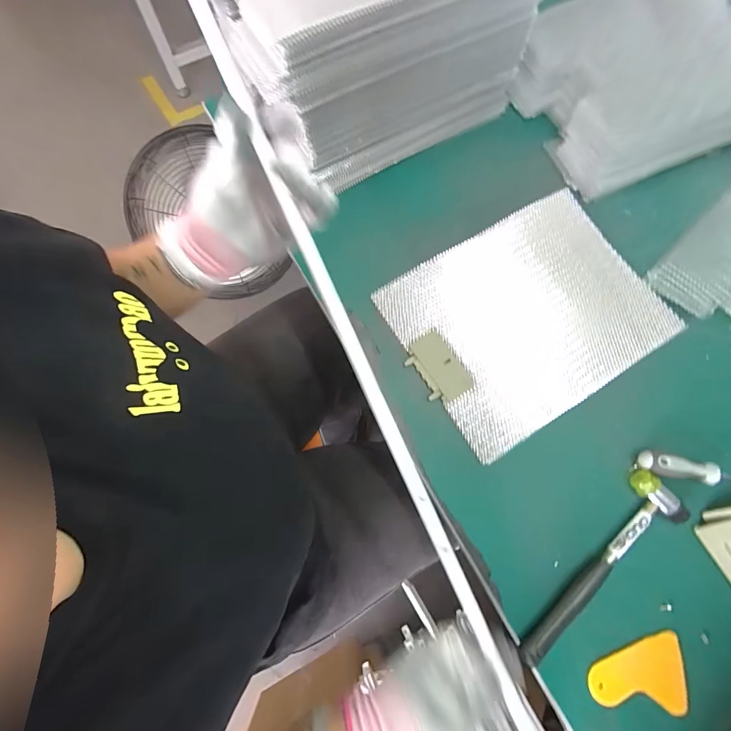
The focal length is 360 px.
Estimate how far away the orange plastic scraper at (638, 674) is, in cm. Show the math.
Edges: (587, 674), (686, 674)
Actual span ≈ 10.3 cm
Apparent span = 686 - 587 = 99 px
Depth = focal length × actual span / apparent span = 360 × 10.3 / 99 = 37.5 cm
